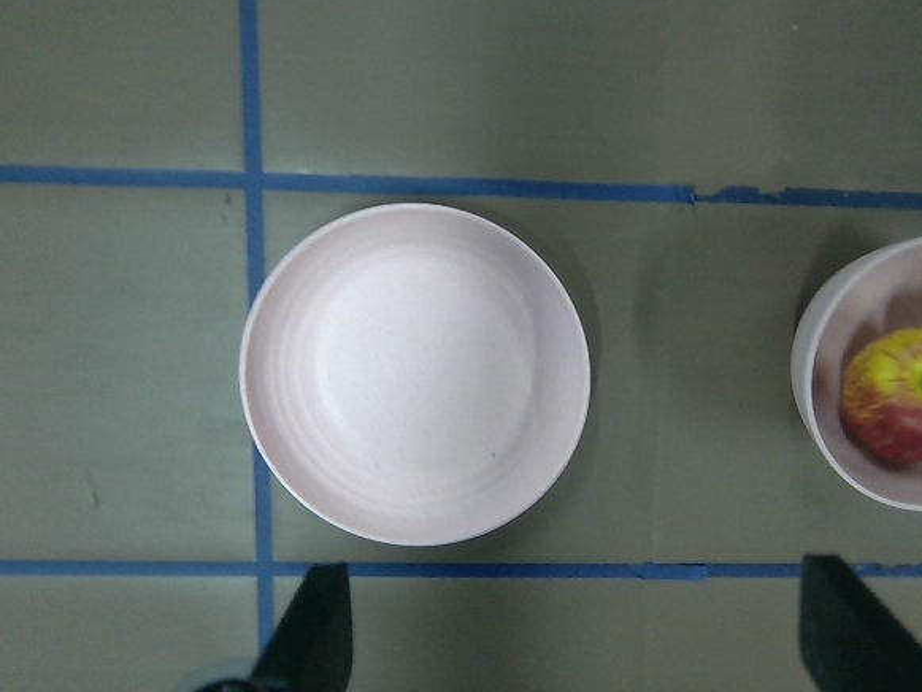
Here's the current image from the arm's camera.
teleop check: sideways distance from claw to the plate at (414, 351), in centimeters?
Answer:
Around 7 cm to the left.
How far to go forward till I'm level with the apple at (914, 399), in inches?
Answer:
Roughly 9 in ahead of the tips.
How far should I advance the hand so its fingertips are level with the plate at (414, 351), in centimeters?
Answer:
29 cm forward.
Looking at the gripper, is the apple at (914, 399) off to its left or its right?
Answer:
Should be right.
